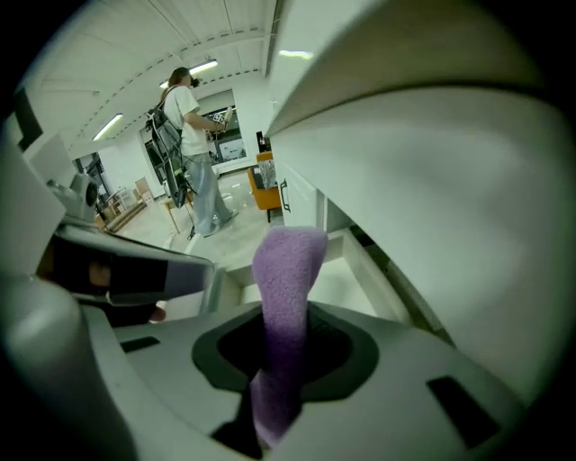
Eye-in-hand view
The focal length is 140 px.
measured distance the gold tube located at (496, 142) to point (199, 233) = Not visible
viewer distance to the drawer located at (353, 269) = 20.4 centimetres
